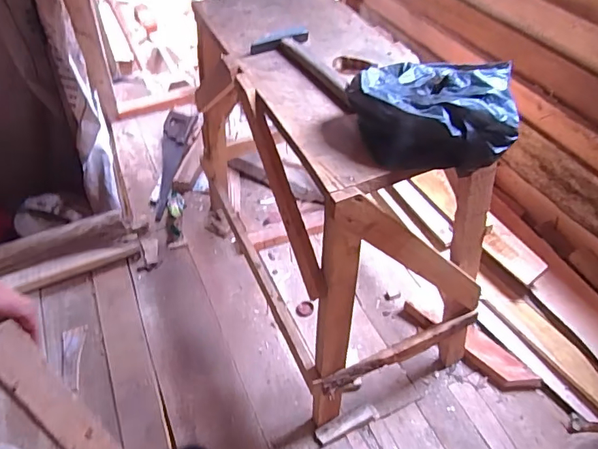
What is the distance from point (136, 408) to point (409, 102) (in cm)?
86.1

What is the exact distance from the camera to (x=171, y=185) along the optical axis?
1.507 meters

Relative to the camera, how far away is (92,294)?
1.268 m

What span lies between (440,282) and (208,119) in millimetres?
711

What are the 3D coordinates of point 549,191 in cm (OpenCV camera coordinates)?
(66.4, -8.7, 124.2)

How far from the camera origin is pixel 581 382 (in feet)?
3.320

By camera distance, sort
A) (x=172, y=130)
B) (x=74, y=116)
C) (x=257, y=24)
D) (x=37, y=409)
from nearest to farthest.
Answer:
(x=37, y=409), (x=257, y=24), (x=74, y=116), (x=172, y=130)

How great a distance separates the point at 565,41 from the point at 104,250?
126.3cm

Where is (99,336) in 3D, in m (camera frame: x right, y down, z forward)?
(-0.506, 0.284, 1.188)

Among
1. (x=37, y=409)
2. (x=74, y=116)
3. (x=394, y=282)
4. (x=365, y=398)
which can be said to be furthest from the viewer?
(x=74, y=116)

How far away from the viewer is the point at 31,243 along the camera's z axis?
4.312 ft

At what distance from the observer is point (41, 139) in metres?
1.701

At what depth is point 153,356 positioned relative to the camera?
1.110 m

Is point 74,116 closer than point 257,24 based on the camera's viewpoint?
No

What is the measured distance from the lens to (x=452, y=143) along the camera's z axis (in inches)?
23.86

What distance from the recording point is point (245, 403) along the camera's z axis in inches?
41.67

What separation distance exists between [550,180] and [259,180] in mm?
836

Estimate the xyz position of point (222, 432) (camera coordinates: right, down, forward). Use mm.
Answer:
(-165, 450, 1014)

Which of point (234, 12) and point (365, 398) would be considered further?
point (365, 398)

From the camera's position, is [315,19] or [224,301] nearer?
[315,19]

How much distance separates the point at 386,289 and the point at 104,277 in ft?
2.515

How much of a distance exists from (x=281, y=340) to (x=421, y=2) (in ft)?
3.626

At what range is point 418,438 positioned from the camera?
38.90 inches
